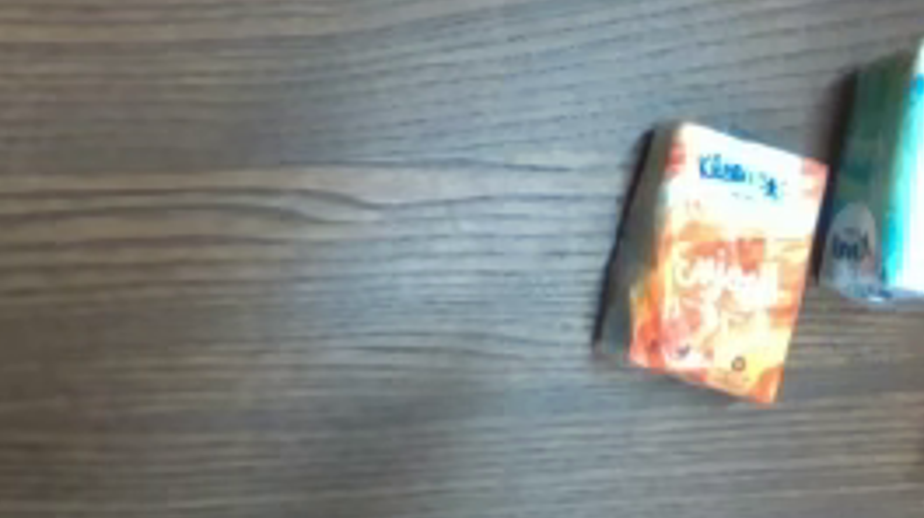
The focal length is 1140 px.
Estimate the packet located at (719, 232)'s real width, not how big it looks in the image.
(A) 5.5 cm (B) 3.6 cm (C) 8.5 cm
(A) 5.5 cm
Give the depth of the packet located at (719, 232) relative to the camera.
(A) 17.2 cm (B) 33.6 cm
(B) 33.6 cm
